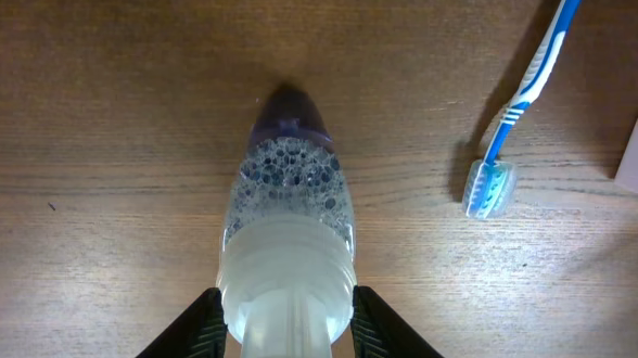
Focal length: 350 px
For the bottle @ 286,276 and the blue-and-white toothbrush @ 492,180 to be equally far from the camera by moving only the bottle @ 286,276, should the bottle @ 286,276 go toward the camera or away from the camera?
Answer: Away from the camera
If a level laser beam moves downward across the image from its top, which of the blue-and-white toothbrush @ 492,180 or the bottle @ 286,276 does it cross first?
Answer: The blue-and-white toothbrush
The bottle @ 286,276 is not as close as the blue-and-white toothbrush @ 492,180 to which side edge of the photo, left or right?
Answer: Right
If the blue-and-white toothbrush @ 492,180 should be pushed away from the bottle @ 286,276, do the fingers go on its left or right side in the camera image?
Answer: Left
